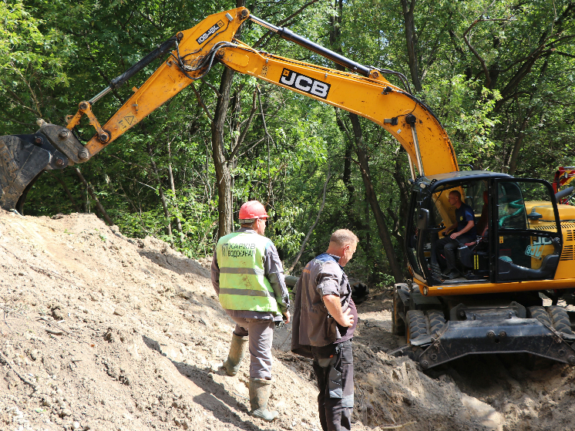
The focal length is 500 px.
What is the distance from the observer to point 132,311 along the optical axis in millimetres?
5849

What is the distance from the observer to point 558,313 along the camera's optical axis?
261 inches

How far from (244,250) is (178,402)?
132cm

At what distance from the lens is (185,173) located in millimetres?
12960

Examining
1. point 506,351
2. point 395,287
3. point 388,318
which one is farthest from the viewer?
point 388,318

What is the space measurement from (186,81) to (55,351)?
13.8 feet

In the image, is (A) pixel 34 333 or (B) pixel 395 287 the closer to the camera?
(A) pixel 34 333

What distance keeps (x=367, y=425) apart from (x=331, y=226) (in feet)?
43.3

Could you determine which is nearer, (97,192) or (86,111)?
(86,111)

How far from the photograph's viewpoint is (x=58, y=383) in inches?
145

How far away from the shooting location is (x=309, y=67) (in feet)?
23.4

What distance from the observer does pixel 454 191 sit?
7166mm

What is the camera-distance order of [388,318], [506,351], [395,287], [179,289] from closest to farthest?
[506,351], [179,289], [395,287], [388,318]

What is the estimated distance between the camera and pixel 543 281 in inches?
268

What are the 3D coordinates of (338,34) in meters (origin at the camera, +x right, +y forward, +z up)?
(1.60, 15.66, 5.65)

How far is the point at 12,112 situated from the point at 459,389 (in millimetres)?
10064

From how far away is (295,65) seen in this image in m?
7.13

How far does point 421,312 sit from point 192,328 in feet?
10.6

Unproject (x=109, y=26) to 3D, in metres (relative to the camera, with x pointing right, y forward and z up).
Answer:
(-3.62, 10.27, 3.84)

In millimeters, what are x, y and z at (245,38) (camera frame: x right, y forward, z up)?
(-924, 11094, 3890)

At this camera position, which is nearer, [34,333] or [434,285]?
[34,333]

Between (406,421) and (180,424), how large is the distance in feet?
8.99

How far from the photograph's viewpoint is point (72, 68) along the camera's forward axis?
10779mm
